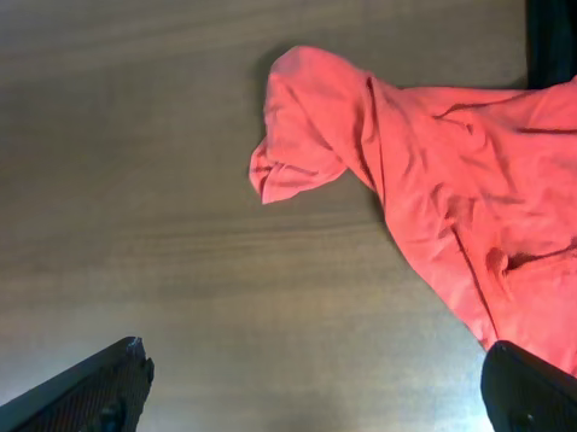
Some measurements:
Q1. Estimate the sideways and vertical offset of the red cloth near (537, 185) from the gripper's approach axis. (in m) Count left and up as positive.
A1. (-0.247, -0.079)

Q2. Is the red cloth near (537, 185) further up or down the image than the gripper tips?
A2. up

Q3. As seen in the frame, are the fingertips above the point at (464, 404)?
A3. yes

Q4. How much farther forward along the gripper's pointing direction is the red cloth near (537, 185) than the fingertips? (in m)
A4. 0.342

